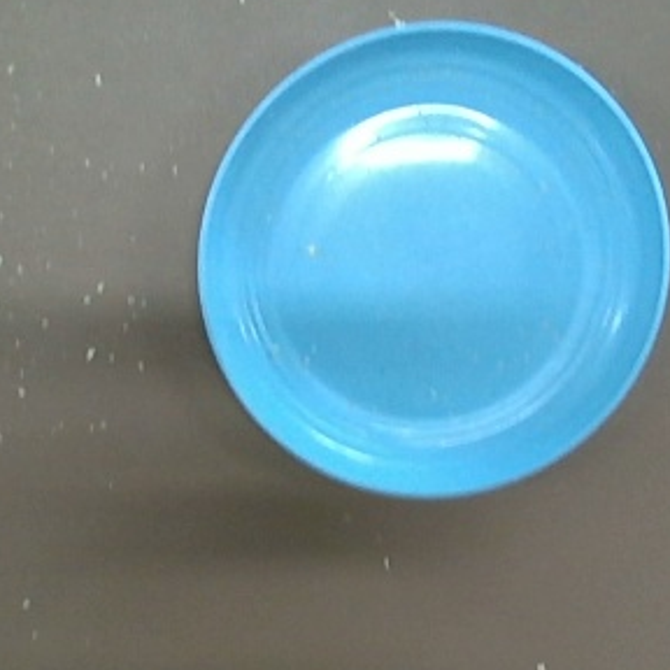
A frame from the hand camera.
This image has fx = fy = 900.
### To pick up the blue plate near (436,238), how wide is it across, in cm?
19.7

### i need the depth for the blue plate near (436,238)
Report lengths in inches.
15.5

